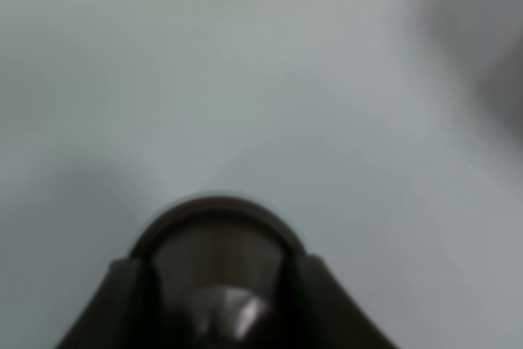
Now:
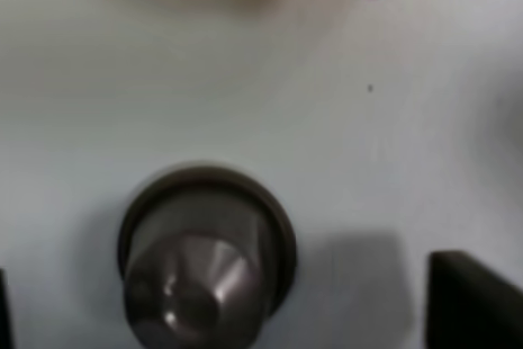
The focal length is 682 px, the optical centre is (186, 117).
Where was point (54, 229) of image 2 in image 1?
[111, 94]
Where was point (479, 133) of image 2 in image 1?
[407, 23]
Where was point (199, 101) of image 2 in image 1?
[214, 3]
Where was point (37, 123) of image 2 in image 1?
[101, 19]
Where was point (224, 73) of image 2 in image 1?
out of view
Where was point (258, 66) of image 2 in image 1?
out of view
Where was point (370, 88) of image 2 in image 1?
out of view
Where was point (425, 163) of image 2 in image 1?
[370, 44]
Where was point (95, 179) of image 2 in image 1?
[140, 59]
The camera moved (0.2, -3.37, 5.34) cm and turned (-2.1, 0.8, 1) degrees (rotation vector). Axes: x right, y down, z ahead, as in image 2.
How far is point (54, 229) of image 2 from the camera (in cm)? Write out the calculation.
Match in image 1: (111, 94)
Lens distortion: small
Corrected for the turn = (111, 94) rotated by (2.1, -0.8, -1) degrees = (101, 70)
Parallax in y = 70 - 229 = -159 px
Pixels from centre = 70 - 117 = -47 px
Depth = (focal length · move down - pixels from centre · move ahead) / parallax = (682 · (-3.37) - (-47) · 5.34) / (-159) = (-2298.34 - (-250.98)) / (-159) = -2047.36 / (-159) = 12.9 cm
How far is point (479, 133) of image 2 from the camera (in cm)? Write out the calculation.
Match in image 1: (407, 23)
Lens distortion: small
Corrected for the turn = (407, 23) rotated by (2.1, -0.8, -1) degrees = (396, -6)
Parallax in y = -6 - 133 = -139 px
Pixels from centre = -6 - 117 = -123 px
Depth = (focal length · move down - pixels from centre · move ahead) / parallax = (682 · (-3.37) - (-123) · 5.34) / (-139) = (-2298.34 - (-656.82)) / (-139) = -1641.52 / (-139) = 11.8 cm
